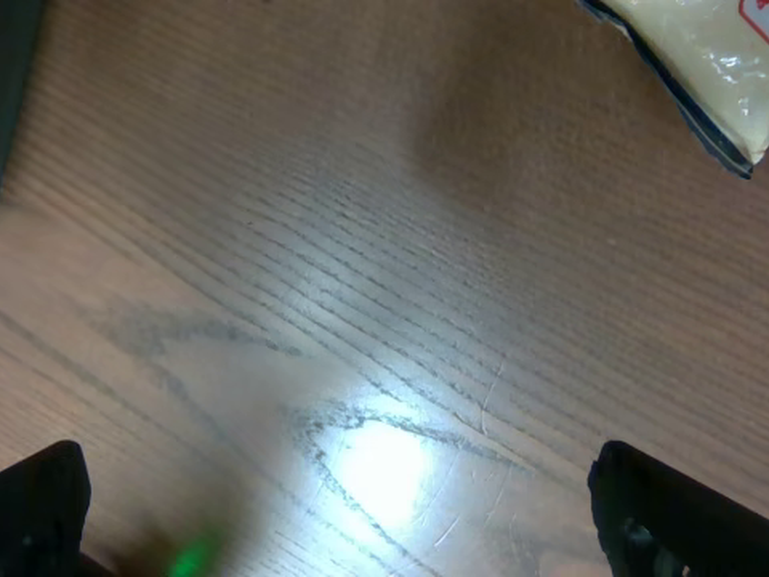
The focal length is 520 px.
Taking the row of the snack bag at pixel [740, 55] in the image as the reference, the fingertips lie below it.
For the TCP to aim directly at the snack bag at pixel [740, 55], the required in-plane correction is 4 inches right and 3 inches up.
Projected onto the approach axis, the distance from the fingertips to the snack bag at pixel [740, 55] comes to 3 inches.
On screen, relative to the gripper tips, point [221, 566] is lower.
